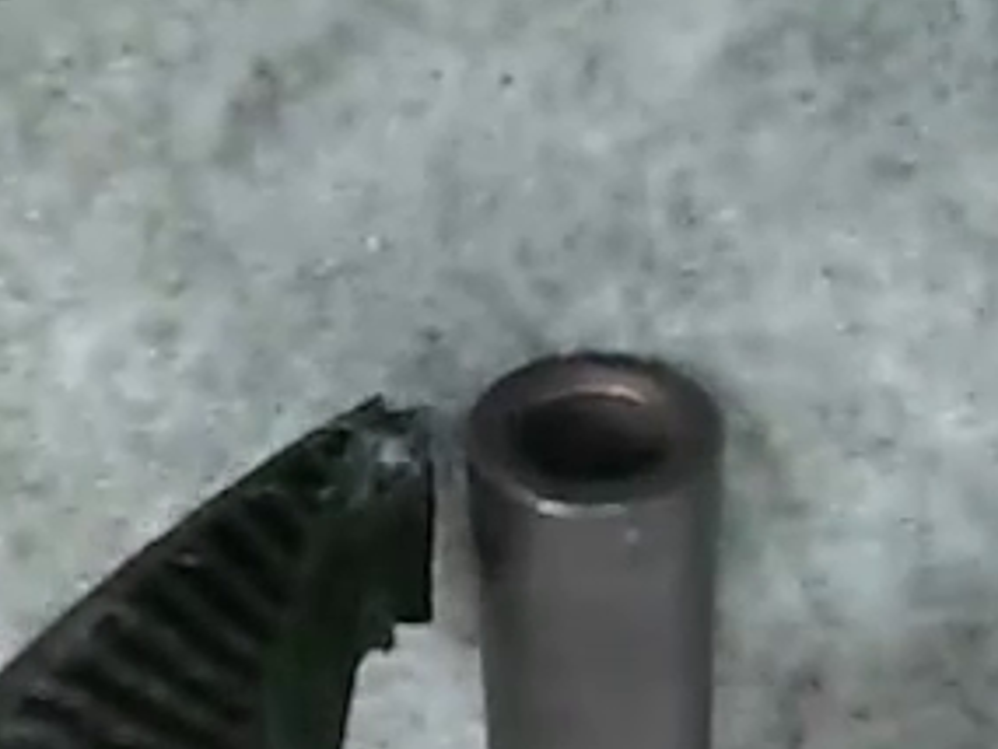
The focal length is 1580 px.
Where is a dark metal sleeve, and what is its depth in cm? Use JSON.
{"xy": [593, 449], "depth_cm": 11.4}
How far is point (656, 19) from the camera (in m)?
0.101
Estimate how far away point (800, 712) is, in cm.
12.9
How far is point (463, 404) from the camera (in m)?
0.120
